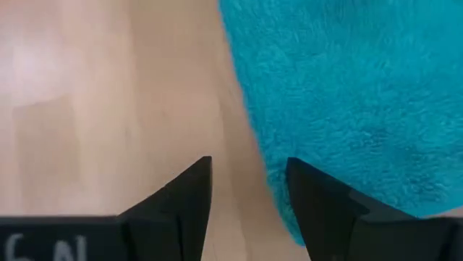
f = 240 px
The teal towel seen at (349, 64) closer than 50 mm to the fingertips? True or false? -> false
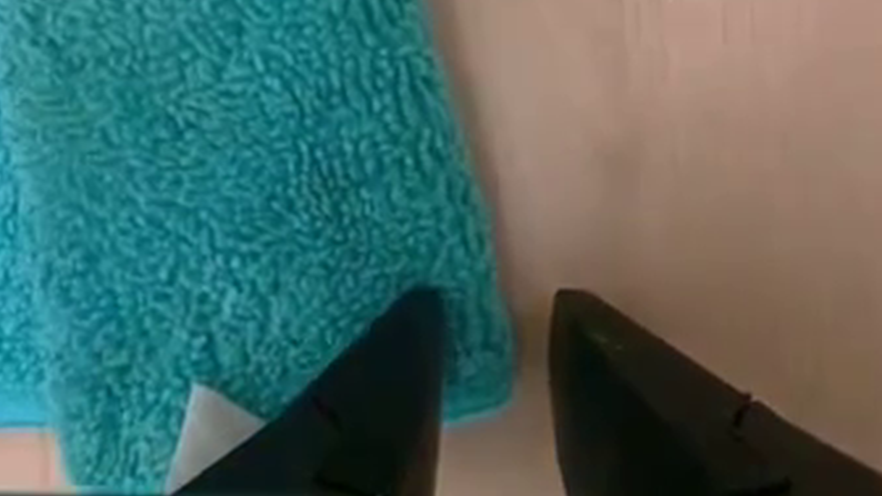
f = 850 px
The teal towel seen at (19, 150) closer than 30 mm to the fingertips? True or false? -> false
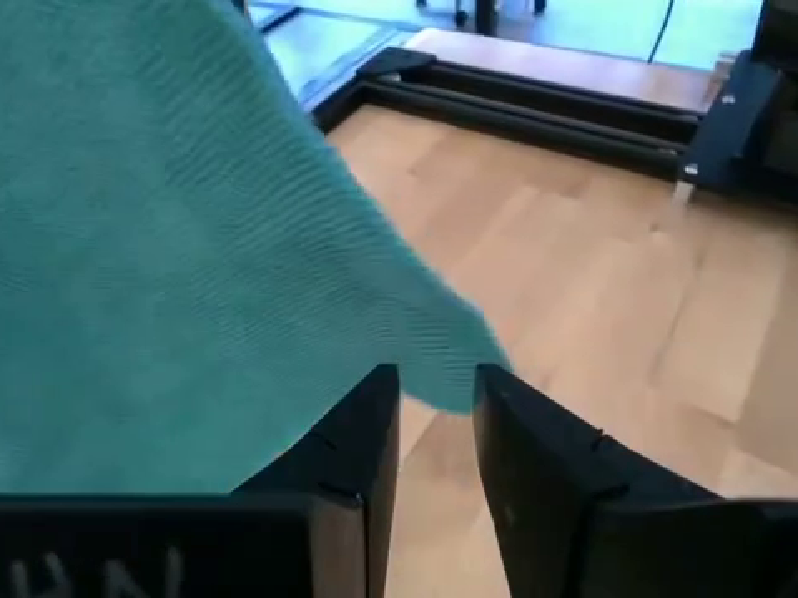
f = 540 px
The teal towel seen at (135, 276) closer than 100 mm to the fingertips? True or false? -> true
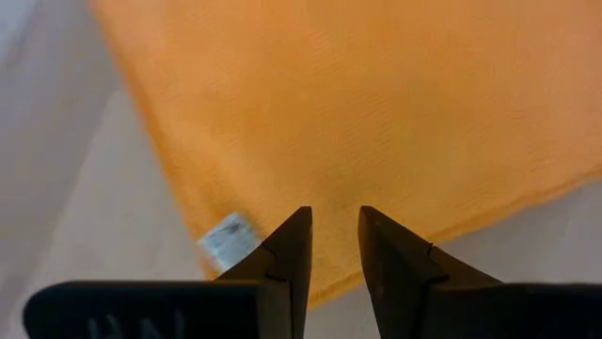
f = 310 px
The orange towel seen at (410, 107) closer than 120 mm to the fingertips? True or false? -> true
